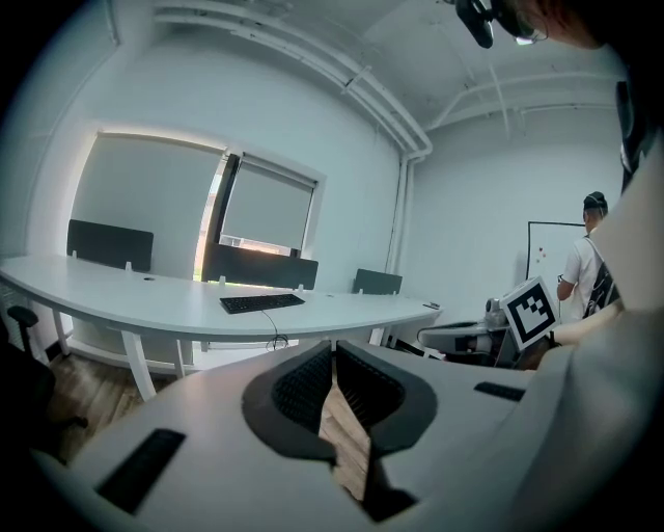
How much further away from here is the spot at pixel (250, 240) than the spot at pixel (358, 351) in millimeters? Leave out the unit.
1083
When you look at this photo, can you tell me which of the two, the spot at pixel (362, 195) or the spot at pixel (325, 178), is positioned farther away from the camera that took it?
spot at pixel (362, 195)
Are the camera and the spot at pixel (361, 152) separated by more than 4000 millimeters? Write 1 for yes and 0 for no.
0
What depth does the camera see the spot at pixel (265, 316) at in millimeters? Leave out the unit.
597
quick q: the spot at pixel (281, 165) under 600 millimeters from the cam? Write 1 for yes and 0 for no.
0
